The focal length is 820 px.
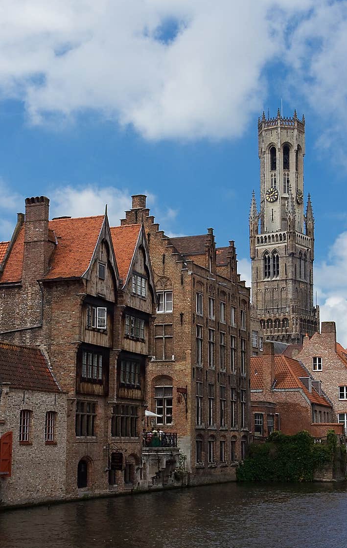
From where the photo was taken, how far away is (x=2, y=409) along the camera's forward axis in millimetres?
37135

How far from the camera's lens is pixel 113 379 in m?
46.4

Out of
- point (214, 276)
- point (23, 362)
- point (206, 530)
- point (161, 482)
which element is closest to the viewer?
point (206, 530)

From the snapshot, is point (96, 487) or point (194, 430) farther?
point (194, 430)

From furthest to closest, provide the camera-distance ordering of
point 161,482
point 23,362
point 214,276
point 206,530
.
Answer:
point 214,276, point 161,482, point 23,362, point 206,530

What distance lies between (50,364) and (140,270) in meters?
10.0

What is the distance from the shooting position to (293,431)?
70019 millimetres

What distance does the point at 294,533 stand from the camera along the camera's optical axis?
31.3 meters

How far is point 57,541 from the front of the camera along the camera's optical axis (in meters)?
27.3

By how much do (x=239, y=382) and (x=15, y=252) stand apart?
27.8 m

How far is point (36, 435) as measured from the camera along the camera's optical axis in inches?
1547

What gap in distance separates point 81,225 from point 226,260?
75.2ft

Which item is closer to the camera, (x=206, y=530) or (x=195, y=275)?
(x=206, y=530)

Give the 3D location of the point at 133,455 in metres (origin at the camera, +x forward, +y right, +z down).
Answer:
(49.60, -2.45, 11.12)

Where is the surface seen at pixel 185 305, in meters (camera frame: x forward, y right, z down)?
(59.52, 0.89, 2.27)

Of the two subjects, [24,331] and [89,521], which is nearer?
[89,521]

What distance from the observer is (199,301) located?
2428 inches

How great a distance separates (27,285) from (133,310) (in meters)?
7.21

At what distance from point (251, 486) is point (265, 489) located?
3.02 m

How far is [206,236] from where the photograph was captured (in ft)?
215

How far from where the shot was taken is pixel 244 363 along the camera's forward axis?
7015cm

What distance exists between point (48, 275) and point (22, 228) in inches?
228

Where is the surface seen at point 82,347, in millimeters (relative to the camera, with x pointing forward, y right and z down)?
(43884, -4879, 3969)
